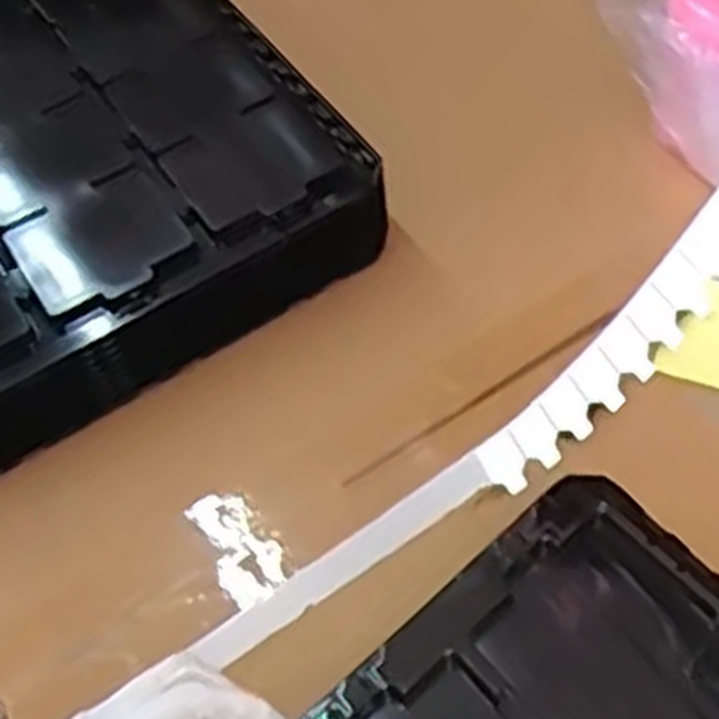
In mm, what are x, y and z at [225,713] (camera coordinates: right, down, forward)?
(-50, 131, 433)

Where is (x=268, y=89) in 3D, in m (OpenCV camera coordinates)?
(-0.061, -0.182, 0.722)

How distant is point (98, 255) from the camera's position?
2.186 ft

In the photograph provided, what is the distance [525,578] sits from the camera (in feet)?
1.85

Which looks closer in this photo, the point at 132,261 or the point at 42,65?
the point at 132,261

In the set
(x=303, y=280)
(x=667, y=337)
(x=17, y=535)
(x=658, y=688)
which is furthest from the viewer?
(x=303, y=280)

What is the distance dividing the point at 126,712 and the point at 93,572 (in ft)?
0.64

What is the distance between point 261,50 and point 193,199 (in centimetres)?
13.0

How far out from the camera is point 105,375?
647 millimetres

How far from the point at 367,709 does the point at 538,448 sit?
0.487 feet

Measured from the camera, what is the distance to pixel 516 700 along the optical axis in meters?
0.54

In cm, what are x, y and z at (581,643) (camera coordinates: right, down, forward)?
(10.7, 13.4, 54.2)

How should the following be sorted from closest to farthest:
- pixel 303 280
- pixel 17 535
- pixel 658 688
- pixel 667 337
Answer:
pixel 667 337 < pixel 658 688 < pixel 17 535 < pixel 303 280

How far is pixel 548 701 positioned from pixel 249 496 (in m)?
0.20

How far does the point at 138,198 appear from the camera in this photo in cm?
67.8

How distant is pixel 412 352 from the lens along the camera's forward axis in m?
0.68

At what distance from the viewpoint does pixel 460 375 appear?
2.202 ft

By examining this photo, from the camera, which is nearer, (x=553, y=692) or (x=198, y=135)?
(x=553, y=692)

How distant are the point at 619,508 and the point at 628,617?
0.05 meters

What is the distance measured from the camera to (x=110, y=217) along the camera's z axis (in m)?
0.68

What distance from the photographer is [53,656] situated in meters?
0.59

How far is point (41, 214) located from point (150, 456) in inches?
6.35

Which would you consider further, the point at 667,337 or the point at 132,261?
the point at 132,261
